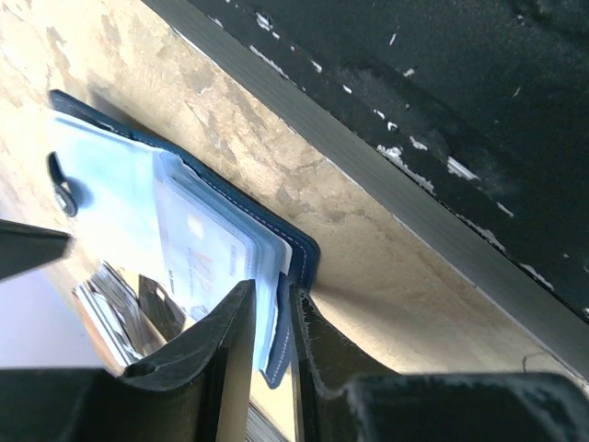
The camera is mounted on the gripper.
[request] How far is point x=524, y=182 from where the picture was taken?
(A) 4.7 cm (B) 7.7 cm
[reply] B
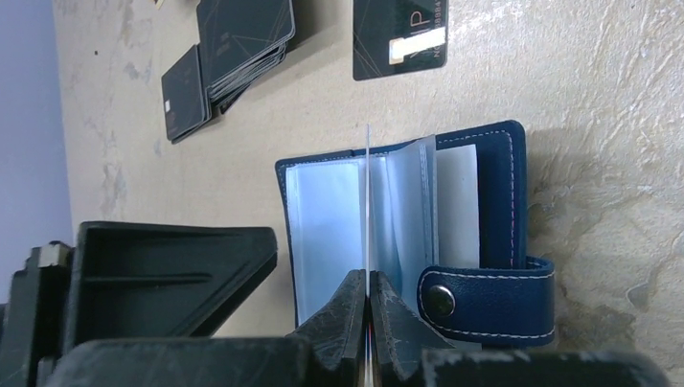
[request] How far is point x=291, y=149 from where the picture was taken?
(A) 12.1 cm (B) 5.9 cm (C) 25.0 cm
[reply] C
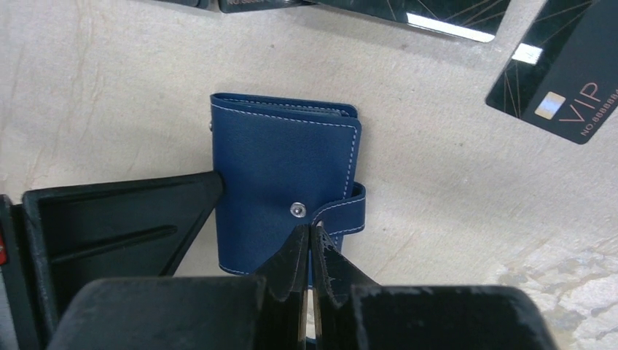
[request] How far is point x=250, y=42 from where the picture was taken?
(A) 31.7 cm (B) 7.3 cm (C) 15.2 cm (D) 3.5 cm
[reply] C
